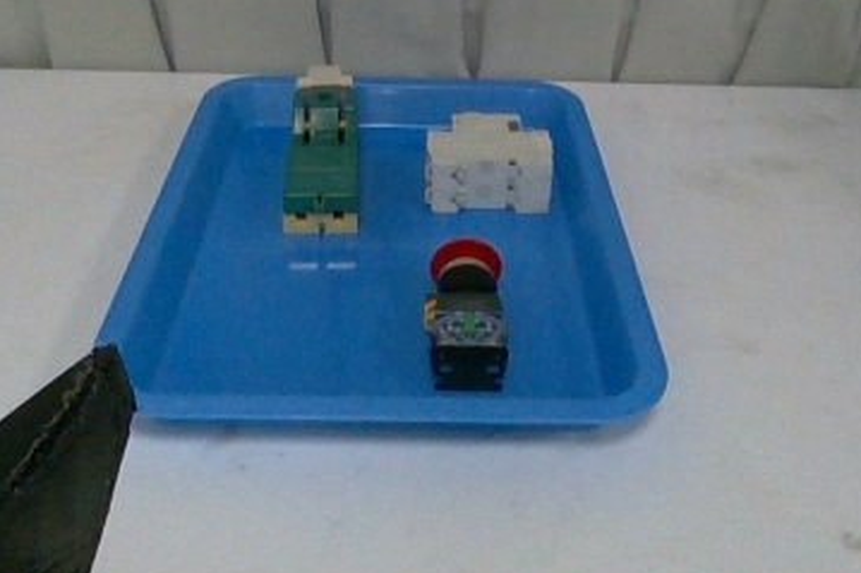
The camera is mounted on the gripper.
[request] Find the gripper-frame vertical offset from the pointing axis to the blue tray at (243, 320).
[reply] Down 258 mm
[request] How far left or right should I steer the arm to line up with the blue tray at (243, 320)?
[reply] Left 100 mm
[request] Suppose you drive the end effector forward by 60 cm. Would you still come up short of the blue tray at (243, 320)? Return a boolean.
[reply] False
